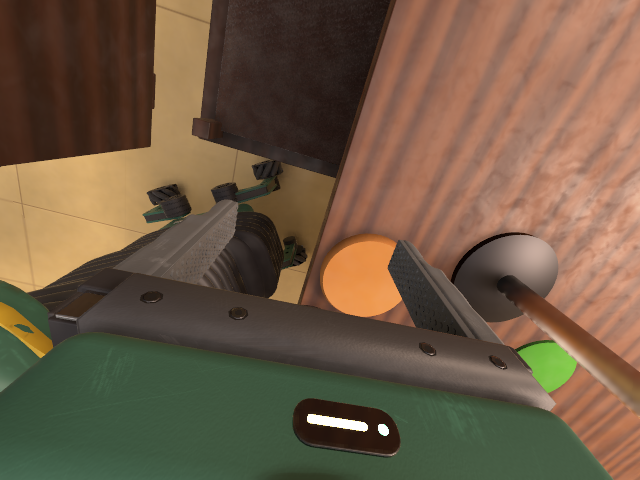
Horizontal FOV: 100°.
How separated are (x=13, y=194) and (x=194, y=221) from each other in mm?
1695

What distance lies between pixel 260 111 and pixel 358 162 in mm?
337

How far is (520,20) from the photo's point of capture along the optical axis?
0.336m

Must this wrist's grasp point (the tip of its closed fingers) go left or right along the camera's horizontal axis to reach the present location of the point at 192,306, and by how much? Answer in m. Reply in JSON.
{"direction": "left", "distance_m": 0.029}

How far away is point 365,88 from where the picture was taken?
385 millimetres

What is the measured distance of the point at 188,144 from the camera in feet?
3.671

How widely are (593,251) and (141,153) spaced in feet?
4.757

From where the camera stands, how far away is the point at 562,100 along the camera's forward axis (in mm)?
372

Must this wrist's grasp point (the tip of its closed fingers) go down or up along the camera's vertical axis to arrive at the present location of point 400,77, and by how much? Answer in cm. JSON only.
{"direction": "up", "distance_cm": 21.6}

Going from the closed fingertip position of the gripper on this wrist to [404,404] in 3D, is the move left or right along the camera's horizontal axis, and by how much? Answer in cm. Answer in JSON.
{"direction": "right", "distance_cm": 1.9}

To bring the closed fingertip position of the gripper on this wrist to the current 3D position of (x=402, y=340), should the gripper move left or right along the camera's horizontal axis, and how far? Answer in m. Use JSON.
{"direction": "right", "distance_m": 0.024}

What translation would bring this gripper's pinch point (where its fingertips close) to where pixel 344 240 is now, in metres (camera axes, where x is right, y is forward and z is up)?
(0.043, 0.260, -0.003)

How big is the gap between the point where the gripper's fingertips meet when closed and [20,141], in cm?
27.5

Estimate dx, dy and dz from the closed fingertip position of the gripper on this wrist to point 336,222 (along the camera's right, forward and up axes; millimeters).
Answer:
(29, 254, 27)

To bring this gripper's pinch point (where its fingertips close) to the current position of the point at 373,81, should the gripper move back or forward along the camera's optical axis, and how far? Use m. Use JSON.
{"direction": "forward", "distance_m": 0.175}

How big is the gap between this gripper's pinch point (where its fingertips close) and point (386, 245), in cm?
27.1

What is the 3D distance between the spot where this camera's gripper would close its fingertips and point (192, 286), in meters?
0.120

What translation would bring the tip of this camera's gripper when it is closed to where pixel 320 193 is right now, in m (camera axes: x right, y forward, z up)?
(0.004, 1.020, 0.207)

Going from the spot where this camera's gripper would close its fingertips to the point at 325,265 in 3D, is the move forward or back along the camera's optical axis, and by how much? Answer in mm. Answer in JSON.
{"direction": "forward", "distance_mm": 263}

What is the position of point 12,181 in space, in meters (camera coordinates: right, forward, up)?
(-1.346, 1.172, 0.256)
